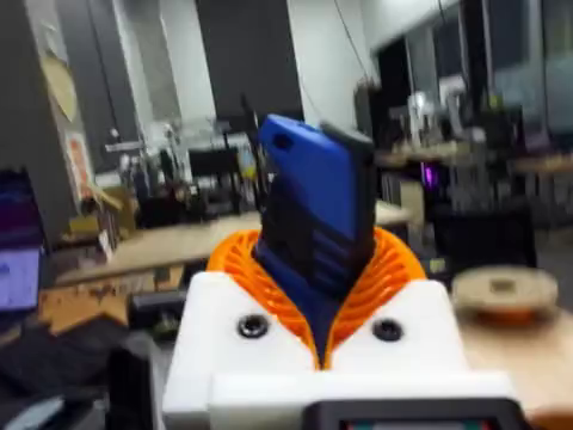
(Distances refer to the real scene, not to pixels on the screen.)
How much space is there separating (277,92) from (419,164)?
7.318ft

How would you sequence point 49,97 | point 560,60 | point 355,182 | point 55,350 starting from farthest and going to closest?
point 560,60
point 49,97
point 55,350
point 355,182

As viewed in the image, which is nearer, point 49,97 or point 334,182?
point 334,182

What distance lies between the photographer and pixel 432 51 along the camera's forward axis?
19.251ft

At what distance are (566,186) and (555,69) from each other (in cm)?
132.4

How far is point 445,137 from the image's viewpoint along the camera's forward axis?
4894mm

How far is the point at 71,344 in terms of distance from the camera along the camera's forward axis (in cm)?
99.7

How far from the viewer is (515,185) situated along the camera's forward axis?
438.1 centimetres

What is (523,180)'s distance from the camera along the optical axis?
4.39 metres

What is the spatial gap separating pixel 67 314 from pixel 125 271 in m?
0.56

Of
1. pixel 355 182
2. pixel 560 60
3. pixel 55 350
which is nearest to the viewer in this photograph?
pixel 355 182

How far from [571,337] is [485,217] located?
159.6 cm

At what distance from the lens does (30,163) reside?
3.01 metres

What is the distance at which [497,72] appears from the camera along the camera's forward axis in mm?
5321

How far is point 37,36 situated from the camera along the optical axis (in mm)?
2976

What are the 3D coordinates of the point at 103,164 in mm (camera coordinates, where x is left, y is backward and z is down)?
(1890, -4626, -527)

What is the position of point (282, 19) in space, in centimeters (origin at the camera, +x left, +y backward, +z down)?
(5.2, -582.6, -261.9)

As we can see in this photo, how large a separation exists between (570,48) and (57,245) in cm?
513.5

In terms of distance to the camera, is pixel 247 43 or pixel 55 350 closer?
pixel 55 350

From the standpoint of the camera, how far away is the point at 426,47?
5.96m

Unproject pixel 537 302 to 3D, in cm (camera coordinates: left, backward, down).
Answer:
(-46.4, -78.4, 16.2)

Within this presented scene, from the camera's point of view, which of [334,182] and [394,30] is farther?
[394,30]

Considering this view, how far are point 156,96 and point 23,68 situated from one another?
272.7cm
